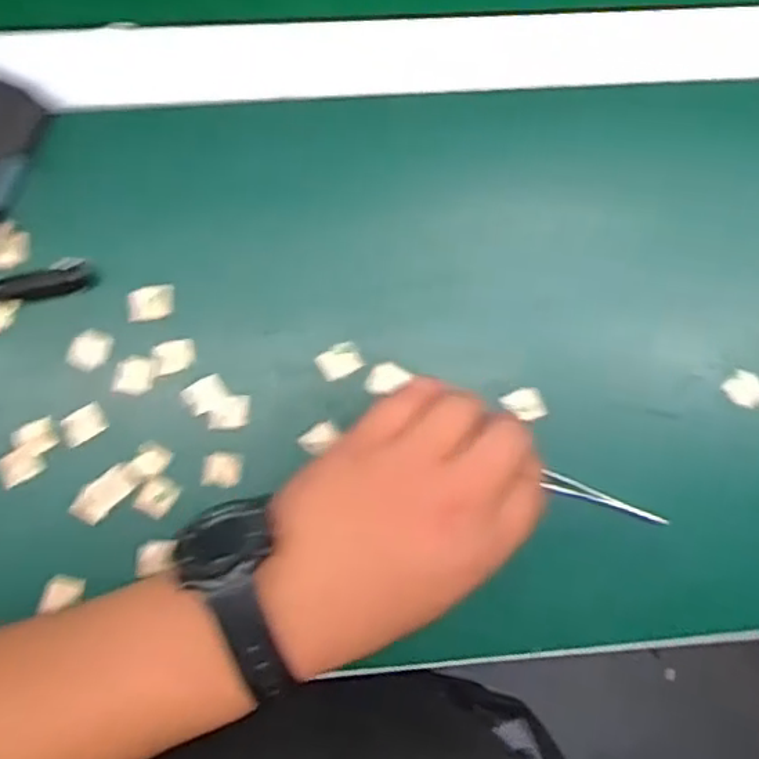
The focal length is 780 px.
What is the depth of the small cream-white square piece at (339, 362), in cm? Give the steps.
Endpoints: (320, 373), (358, 350)
Actual size ≈ 2.3 cm
Apparent size = √((358 − 320)² + (373 − 350)²) = 44 px
Distance from the camera = focal length × actual size ÷ apparent size = 780 × 2.3 ÷ 44 = 40.8 cm
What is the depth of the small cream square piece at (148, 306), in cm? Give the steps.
Endpoints: (127, 303), (174, 303)
Actual size ≈ 2.5 cm
Apparent size = 174 − 127 = 47 px
Distance from the camera = focal length × actual size ÷ apparent size = 780 × 2.5 ÷ 47 = 41.5 cm
